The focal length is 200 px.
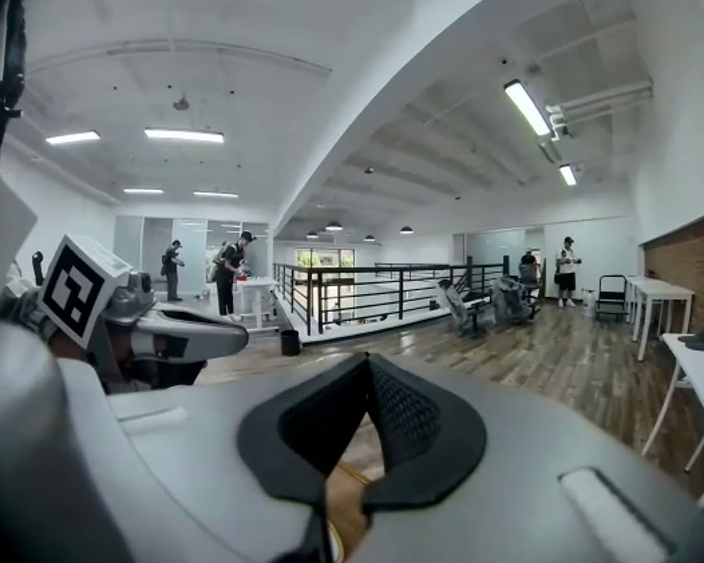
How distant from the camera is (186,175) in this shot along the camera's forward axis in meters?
4.219

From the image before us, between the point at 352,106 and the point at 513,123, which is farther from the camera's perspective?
the point at 513,123

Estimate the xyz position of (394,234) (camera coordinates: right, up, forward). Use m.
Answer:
(1.193, 1.323, 5.523)

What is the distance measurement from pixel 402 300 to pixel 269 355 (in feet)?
7.089

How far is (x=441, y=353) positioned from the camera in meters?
2.245

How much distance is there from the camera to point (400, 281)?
10.978ft

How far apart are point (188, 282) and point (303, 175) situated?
490.9 cm

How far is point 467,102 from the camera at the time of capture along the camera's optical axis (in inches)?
75.19

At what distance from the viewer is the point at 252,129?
2.784 m

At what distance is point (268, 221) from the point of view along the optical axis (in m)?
5.480

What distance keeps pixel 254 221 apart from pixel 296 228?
51.85 inches

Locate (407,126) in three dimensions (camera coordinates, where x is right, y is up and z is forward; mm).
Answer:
(914, 2616, 2738)

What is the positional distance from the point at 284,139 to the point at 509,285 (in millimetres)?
4712

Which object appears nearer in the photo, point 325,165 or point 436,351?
point 325,165

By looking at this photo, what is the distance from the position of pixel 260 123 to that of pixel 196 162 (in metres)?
2.349

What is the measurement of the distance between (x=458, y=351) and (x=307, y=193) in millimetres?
3031

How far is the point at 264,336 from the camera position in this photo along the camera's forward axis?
111.58 inches

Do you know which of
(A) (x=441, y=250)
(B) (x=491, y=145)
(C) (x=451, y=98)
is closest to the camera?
(C) (x=451, y=98)

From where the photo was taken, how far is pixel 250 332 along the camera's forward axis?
2.847 metres

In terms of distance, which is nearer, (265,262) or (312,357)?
(312,357)

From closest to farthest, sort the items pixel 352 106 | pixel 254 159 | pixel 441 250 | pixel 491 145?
pixel 352 106 < pixel 491 145 < pixel 254 159 < pixel 441 250

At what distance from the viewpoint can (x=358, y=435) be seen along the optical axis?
46.21 inches

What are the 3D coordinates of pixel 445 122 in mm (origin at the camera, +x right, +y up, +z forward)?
(1487, 2556, 2458)
